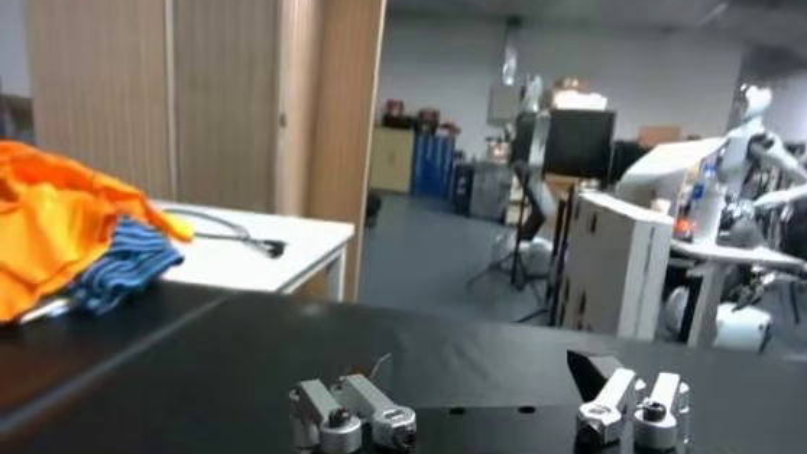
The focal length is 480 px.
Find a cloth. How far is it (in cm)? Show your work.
Position in the image: (139, 256)
Edges: (97, 313), (157, 230)
Apparent span = √((157 - 97)² + (313 - 230)²) = 102 px
Actual span ≈ 13.5 cm
Depth = focal length · actual span / apparent span = 480 · 13.5 / 102 = 63.5 cm
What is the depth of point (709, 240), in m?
1.452
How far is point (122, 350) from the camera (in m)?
0.481
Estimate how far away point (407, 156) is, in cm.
724.6
